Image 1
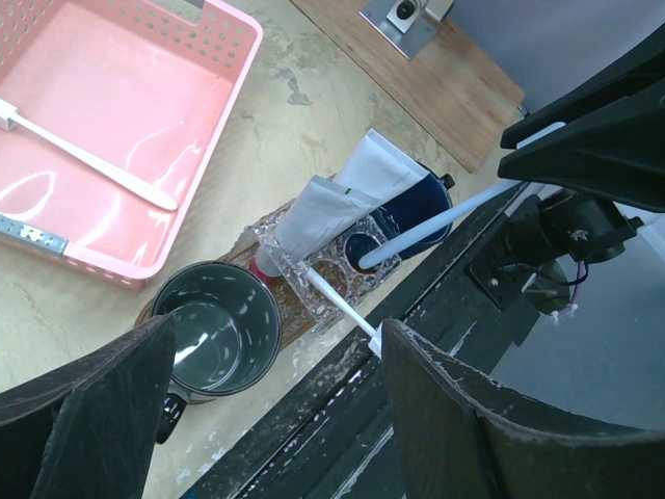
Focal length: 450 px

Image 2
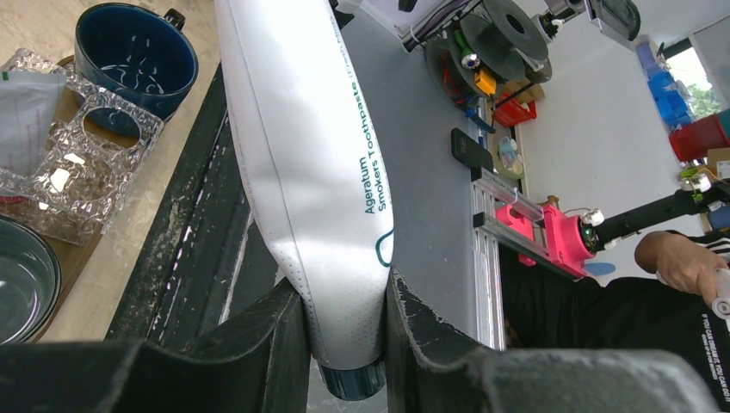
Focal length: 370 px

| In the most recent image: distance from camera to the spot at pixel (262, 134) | 0.09 meters |
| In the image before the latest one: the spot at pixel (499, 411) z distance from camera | 0.08 meters |
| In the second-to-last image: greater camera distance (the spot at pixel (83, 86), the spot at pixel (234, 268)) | The spot at pixel (83, 86) |
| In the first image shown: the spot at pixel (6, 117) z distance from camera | 0.36 meters |
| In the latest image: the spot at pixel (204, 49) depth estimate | 0.48 meters |
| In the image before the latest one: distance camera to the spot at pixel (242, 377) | 0.31 meters |
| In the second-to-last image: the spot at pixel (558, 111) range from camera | 0.23 meters |
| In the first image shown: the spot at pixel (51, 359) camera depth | 0.34 meters |
